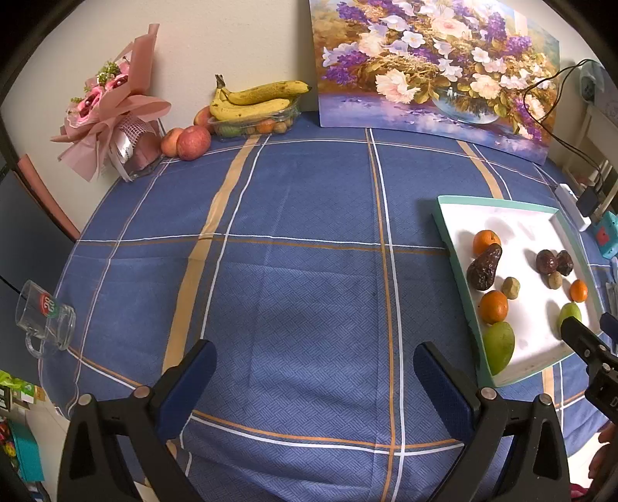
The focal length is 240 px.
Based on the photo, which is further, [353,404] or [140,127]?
[140,127]

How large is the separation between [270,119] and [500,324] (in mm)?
480

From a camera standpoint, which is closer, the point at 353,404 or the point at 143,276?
the point at 353,404

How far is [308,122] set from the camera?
0.427 meters

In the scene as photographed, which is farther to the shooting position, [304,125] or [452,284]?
[304,125]

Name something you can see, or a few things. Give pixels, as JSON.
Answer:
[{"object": "bouquet", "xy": [112, 104]}]

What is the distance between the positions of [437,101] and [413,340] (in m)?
0.438

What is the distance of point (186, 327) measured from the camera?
22.6cm

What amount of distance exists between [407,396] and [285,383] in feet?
0.359

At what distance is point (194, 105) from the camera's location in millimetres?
420

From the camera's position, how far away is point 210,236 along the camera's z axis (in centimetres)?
28.5

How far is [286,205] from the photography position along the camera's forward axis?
0.299m

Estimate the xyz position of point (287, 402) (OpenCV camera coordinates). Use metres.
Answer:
(-0.021, 0.114, 0.184)

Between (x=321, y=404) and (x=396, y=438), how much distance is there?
0.075 meters

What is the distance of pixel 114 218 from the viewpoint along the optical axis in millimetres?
347

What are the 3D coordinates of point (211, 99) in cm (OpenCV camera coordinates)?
(-23.9, -40.5, 41.2)

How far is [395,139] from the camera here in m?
0.370

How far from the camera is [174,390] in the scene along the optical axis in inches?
2.55
